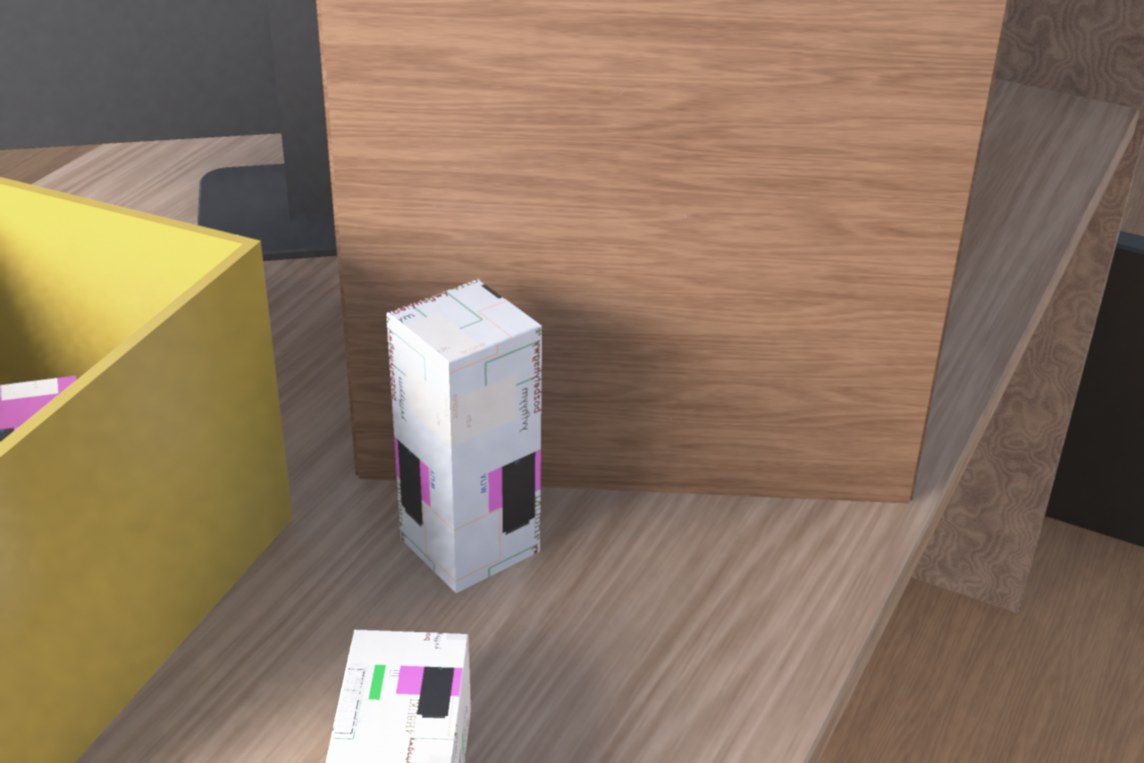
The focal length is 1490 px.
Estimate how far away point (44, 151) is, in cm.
309.3
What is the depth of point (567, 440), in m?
1.037
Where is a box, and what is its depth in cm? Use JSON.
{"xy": [466, 431], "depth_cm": 90.4}
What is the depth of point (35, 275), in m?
0.989
